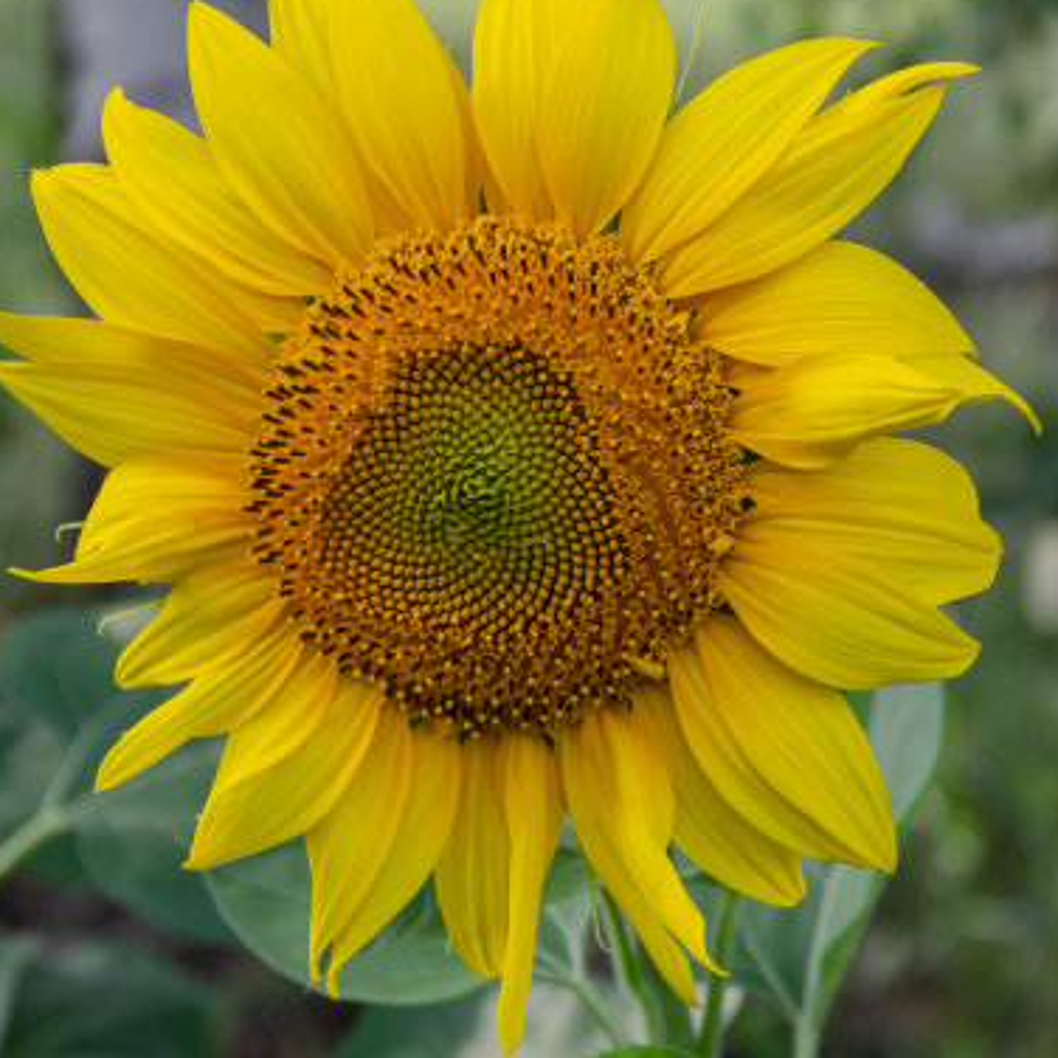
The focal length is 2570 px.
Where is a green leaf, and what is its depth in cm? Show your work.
Location: (839, 887)
Edges: (775, 1000), (935, 685)
Size in pixels = √((935 − 775)² + (1000 − 685)²) = 353 px
True size ≈ 6.9 cm
Distance from the camera = focal length × true size / size in pixels = 2570 × 6.9 / 353 = 50.2 cm
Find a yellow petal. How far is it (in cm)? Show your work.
Location: (524, 868)
Edges: (510, 1053), (533, 738)
Size in pixels = √((533 − 510)² + (1053 − 738)²) = 316 px
True size ≈ 5.5 cm
Distance from the camera = focal length × true size / size in pixels = 2570 × 5.5 / 316 = 44.7 cm
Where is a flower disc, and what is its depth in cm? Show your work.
Location: (496, 476)
Edges: (468, 223), (524, 724)
Size in pixels = √((524 − 468)² + (724 − 223)²) = 504 px
True size ≈ 9.0 cm
Distance from the camera = focal length × true size / size in pixels = 2570 × 9.0 / 504 = 45.9 cm
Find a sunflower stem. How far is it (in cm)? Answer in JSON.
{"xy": [718, 986], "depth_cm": 45.7}
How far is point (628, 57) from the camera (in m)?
0.437
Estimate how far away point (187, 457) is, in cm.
45.6
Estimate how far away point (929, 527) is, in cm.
43.4
